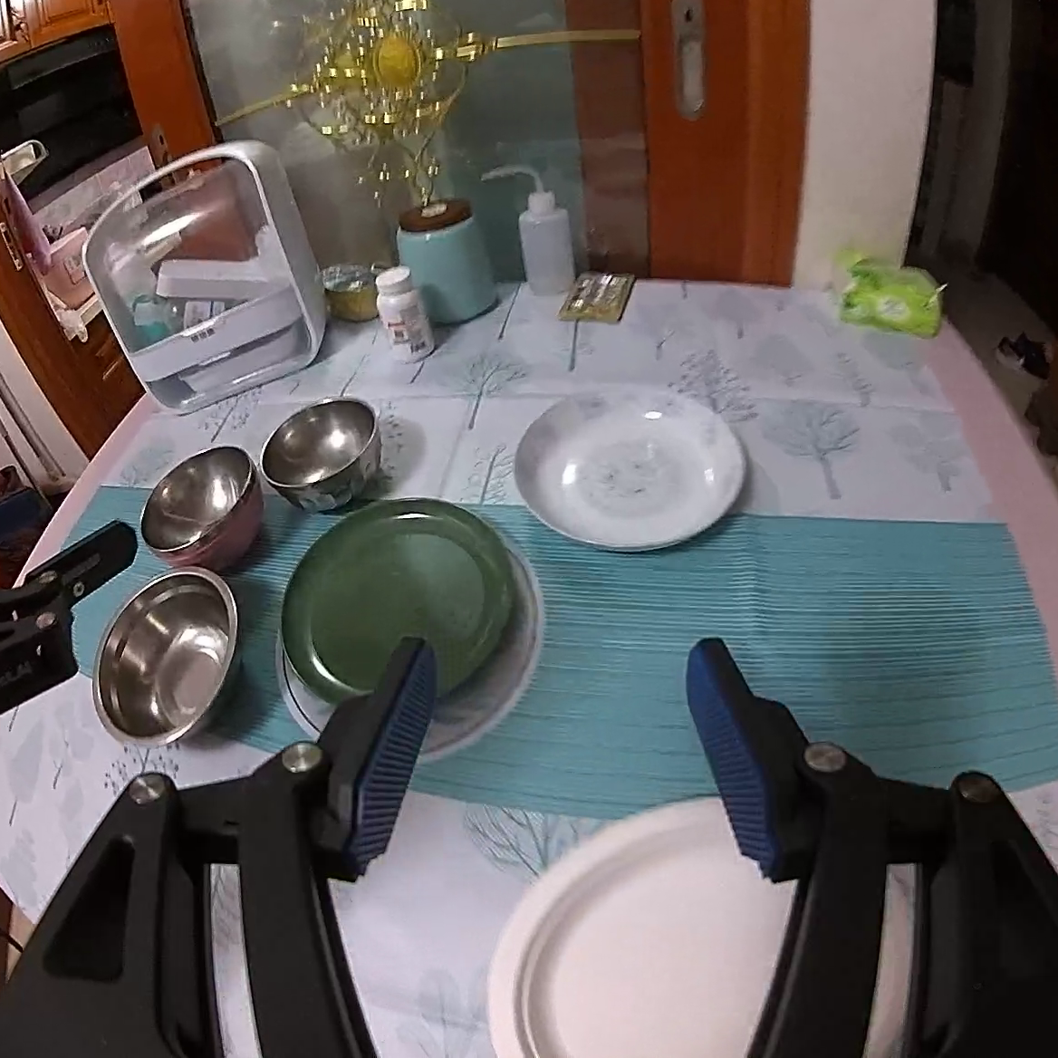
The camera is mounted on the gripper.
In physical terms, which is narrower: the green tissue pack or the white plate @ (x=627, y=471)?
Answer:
The green tissue pack.
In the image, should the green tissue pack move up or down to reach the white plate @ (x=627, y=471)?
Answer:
Down.
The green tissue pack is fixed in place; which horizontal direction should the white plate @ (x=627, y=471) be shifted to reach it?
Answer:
Right.
